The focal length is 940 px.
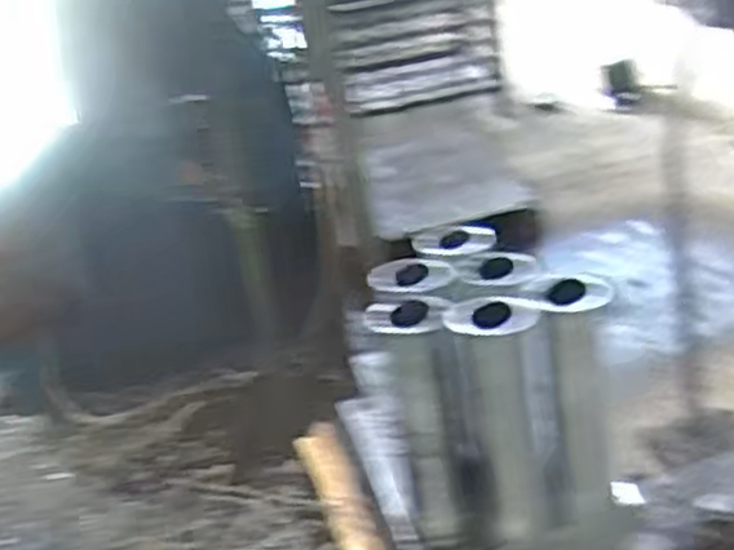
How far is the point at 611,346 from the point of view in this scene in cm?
242.9

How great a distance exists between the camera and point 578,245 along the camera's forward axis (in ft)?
8.464

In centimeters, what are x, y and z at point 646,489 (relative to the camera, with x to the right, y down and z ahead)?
(24.9, 19.2, 81.7)

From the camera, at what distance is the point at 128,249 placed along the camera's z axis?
2.488 meters

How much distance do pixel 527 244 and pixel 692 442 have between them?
1.806m

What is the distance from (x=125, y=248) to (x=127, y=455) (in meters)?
0.544

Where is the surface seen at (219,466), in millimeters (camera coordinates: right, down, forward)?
(-331, 434, 2174)

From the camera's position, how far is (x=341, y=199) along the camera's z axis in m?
2.378

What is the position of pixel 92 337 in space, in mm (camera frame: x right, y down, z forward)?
(-722, 166, 2579)

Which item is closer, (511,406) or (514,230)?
(511,406)

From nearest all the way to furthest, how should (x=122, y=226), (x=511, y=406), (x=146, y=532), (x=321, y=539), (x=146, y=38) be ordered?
(x=511, y=406)
(x=146, y=532)
(x=321, y=539)
(x=146, y=38)
(x=122, y=226)

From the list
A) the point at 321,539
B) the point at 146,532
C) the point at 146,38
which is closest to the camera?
the point at 146,532

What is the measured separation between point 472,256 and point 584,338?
116mm

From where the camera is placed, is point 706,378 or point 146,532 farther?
point 706,378

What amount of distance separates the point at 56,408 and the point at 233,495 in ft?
2.718

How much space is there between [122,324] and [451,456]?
1.981 meters

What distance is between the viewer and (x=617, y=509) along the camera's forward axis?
704 mm

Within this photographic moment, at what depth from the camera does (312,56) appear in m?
2.360

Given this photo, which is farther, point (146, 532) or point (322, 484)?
point (322, 484)

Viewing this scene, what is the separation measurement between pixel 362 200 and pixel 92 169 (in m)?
0.676

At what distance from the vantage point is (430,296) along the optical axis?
67.6 centimetres

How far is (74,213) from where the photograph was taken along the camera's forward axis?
2.465 metres

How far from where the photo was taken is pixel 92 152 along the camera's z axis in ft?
7.864
